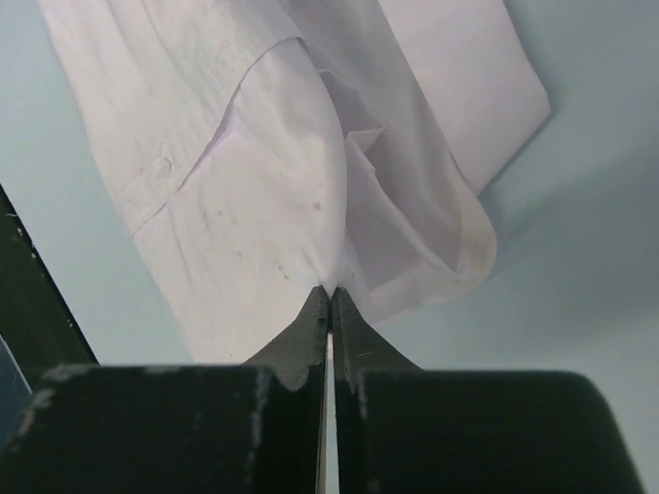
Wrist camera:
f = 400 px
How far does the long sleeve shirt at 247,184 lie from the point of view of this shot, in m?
About 0.18 meters
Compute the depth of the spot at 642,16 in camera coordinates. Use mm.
About 155 millimeters
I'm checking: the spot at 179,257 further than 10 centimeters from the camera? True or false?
True
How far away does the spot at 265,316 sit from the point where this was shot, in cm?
About 19 centimeters
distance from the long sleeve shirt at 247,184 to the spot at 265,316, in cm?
About 6 centimeters
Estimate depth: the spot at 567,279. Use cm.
About 19 centimeters
